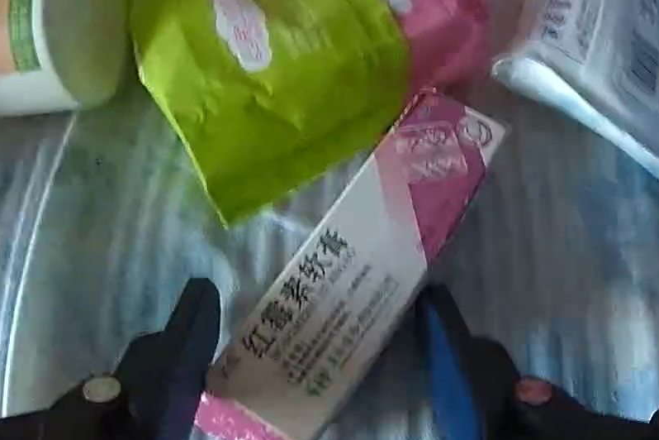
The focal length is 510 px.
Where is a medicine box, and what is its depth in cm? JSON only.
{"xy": [362, 264], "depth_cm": 11.3}
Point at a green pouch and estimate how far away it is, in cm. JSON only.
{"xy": [264, 40], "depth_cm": 12.7}
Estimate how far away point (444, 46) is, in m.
0.137
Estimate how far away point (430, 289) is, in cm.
11.3
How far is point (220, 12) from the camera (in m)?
0.132
